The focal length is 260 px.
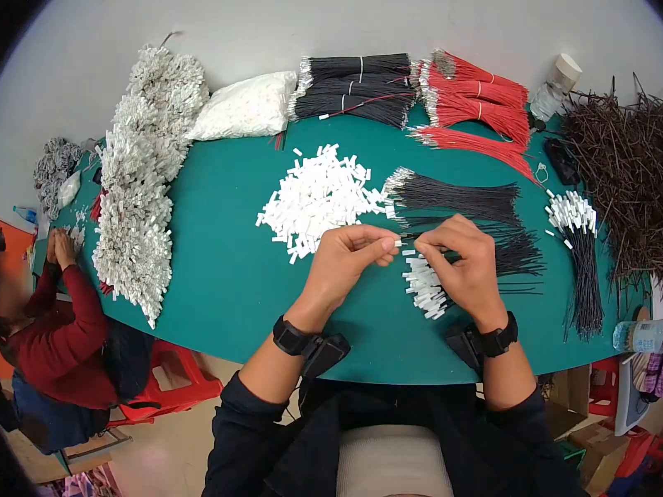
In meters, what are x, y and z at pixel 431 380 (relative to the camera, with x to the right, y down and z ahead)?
(0.142, 0.192, 0.314)

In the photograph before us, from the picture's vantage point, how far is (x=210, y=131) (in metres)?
0.45

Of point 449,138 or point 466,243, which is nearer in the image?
point 466,243

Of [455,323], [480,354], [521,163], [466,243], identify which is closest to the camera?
[466,243]

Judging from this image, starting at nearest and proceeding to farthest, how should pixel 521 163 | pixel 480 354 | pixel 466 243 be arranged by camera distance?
pixel 466 243, pixel 480 354, pixel 521 163

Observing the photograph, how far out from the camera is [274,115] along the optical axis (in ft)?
1.39

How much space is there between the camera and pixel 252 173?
17.27 inches

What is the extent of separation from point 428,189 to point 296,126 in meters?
0.28

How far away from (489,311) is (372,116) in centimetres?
38.1

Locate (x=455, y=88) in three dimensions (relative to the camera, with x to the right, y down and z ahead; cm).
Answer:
(23.2, -31.3, 37.7)

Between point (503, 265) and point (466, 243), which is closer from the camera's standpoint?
point (466, 243)

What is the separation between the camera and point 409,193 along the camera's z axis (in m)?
0.38

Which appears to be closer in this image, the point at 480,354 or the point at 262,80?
the point at 480,354

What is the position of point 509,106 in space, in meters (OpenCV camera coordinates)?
(0.354, -0.295, 0.364)

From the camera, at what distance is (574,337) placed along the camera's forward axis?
0.28m

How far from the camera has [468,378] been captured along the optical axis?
30.6 centimetres

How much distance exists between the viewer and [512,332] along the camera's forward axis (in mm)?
243

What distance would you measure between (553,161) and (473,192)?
251 mm

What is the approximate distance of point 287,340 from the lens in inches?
11.19

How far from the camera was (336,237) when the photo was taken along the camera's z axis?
0.984 feet

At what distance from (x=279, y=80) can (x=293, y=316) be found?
45.0 cm

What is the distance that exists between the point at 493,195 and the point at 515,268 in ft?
0.42

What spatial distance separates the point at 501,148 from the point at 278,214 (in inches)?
16.88
